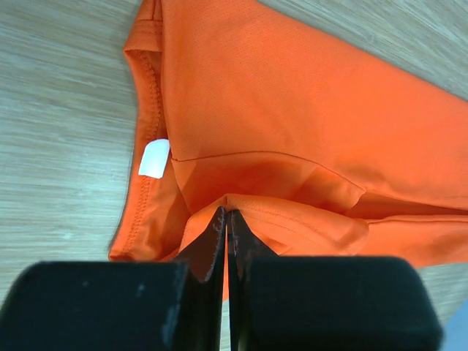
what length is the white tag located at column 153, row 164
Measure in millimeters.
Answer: ~25 mm
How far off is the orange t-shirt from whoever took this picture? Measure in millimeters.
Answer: ~247 mm
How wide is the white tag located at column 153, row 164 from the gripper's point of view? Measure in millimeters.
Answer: ~15 mm
